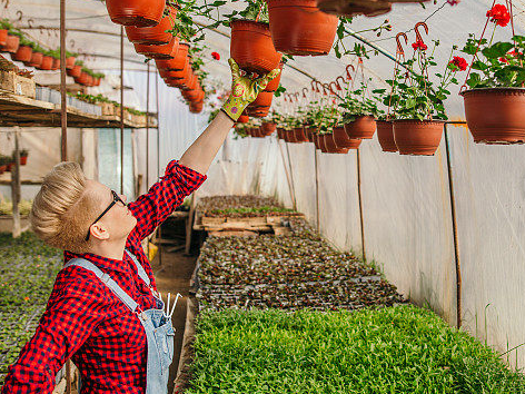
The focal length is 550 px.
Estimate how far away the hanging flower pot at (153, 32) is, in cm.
286.3
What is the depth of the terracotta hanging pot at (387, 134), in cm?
337.5
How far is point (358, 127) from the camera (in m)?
4.250
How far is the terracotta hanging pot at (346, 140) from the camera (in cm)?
479.7
